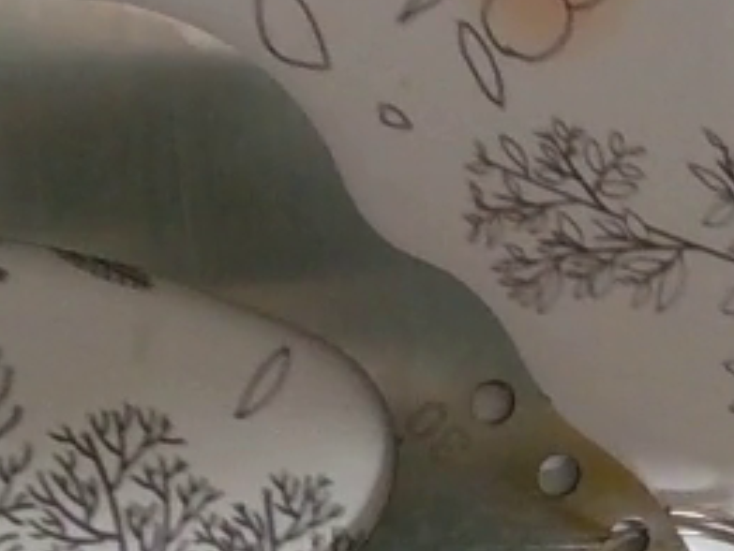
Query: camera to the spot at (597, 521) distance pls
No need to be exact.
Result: Approximately 4 inches
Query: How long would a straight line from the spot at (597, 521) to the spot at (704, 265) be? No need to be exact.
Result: Approximately 1 inch
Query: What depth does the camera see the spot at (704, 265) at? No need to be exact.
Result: Approximately 4 inches
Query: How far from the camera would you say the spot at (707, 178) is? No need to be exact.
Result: Approximately 4 inches
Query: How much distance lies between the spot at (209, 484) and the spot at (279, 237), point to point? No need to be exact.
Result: Approximately 1 inch
